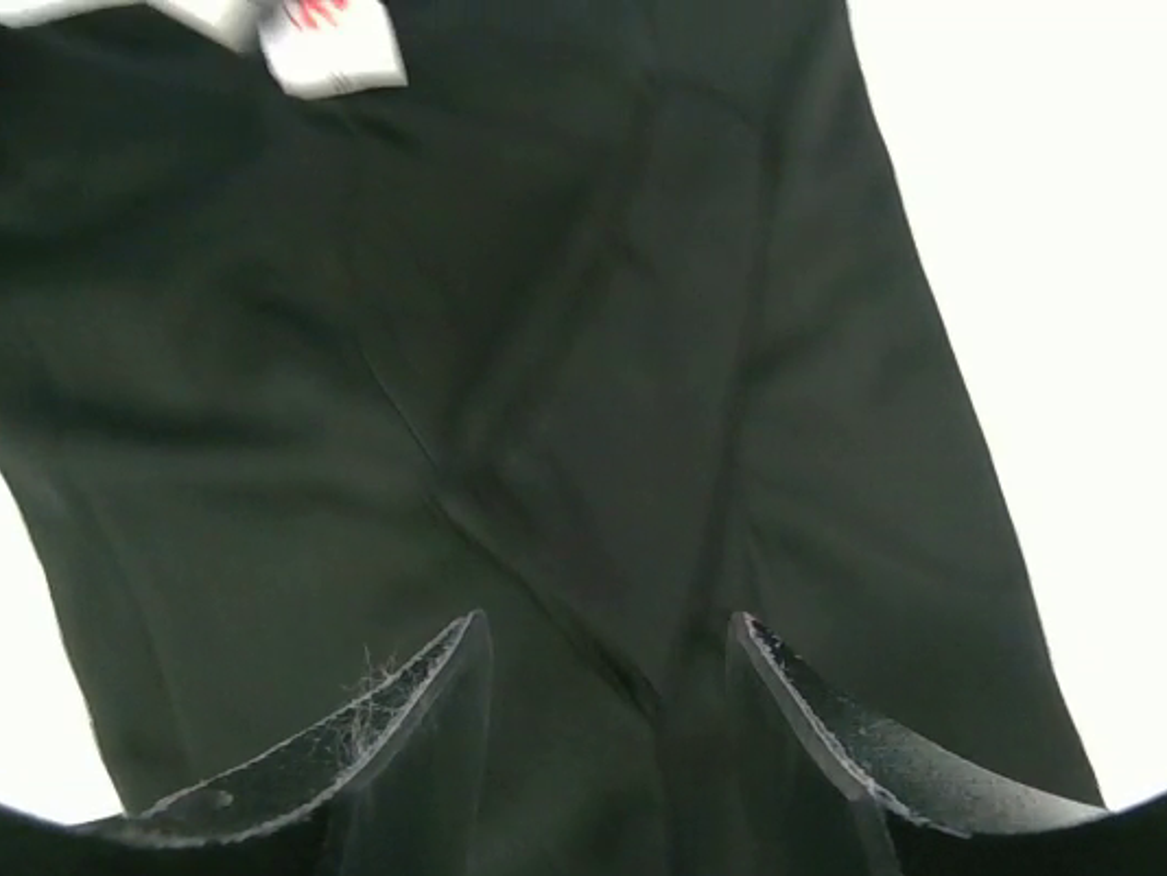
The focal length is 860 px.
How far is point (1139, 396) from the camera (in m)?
0.247
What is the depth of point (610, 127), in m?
0.228
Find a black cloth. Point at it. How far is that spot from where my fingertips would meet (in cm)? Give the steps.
Where the fingertips would meet: at (607, 646), depth ≈ 14.9 cm
Black cloth: at (551, 337), depth ≈ 21.7 cm
Forward = object depth - fingertip depth = 21.7 - 14.9 = 6.8 cm
Right of the fingertips ≈ -1.5 cm
Down from the fingertips ≈ -6.9 cm
Total distance = sqrt(forward^2 + right^2 + down^2) = sqrt(6.8^2 + (-1.5)^2 + (-6.9)^2) = 9.8 cm
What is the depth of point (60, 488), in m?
0.193
